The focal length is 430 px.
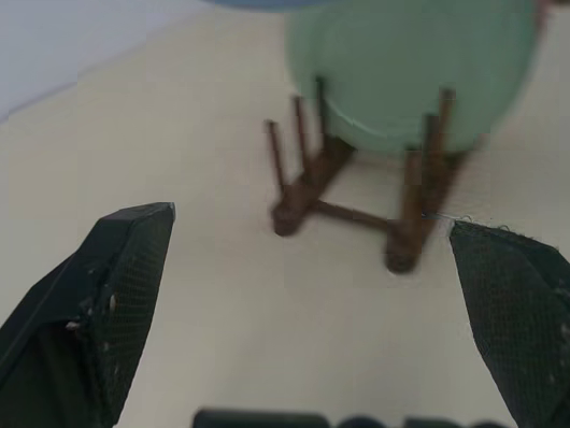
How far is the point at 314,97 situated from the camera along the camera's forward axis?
13.01 inches

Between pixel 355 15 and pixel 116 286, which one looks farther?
pixel 355 15

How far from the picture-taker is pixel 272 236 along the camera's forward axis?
0.323 metres

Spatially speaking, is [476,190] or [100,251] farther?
[476,190]

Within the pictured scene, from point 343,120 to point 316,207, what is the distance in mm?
71

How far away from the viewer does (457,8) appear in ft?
0.806

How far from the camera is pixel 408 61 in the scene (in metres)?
0.279

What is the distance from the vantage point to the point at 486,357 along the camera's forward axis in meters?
0.085

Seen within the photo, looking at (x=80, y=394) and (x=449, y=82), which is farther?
(x=449, y=82)

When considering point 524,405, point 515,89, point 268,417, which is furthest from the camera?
point 515,89

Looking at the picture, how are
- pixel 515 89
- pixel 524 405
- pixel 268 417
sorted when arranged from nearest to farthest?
pixel 268 417, pixel 524 405, pixel 515 89

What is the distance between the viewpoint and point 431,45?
0.871 feet

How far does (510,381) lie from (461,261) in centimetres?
2.8

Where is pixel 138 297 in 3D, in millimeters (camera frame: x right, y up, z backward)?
(-27, -15, -77)

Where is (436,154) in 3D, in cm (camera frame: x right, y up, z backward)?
(10.1, 4.0, -28.3)

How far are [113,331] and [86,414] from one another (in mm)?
14

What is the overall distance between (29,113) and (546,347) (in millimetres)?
650

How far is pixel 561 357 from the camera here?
6.5 cm

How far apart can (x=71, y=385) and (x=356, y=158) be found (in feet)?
1.098

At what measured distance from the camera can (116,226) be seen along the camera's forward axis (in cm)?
7.7

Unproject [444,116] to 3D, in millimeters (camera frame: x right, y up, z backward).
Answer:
(103, 63, -273)

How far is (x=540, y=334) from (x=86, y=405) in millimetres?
75

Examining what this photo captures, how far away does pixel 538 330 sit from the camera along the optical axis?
0.070 metres
